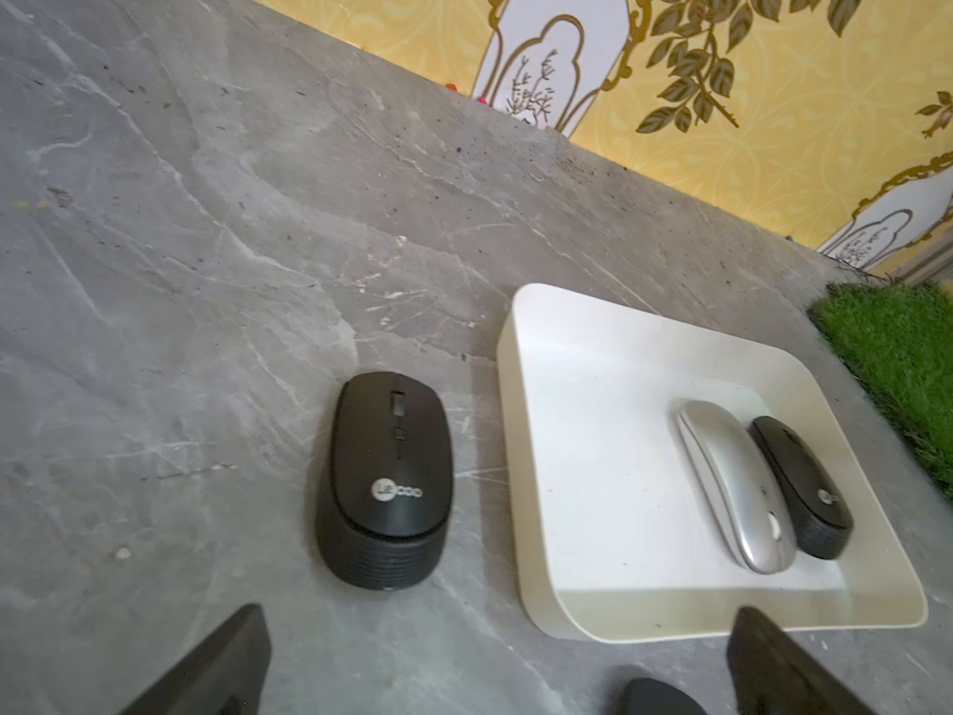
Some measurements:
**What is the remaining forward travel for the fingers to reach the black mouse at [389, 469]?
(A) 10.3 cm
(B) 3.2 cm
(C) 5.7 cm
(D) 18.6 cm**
A

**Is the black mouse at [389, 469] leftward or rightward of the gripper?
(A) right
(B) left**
B

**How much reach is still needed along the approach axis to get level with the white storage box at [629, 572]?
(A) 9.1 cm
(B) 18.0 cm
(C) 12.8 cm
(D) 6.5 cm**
C

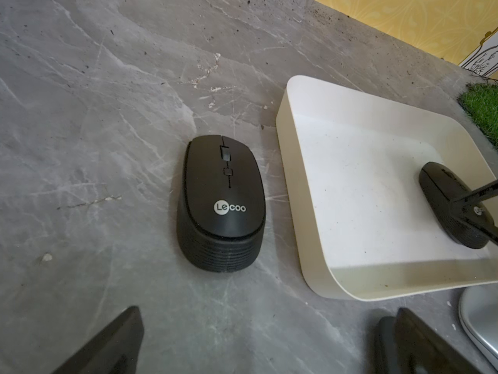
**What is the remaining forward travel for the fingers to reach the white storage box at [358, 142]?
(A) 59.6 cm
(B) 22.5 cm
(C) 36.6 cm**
B

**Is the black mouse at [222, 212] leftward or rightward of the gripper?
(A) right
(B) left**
B

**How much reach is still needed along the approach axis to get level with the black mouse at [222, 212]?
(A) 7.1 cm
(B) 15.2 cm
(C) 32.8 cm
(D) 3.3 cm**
A

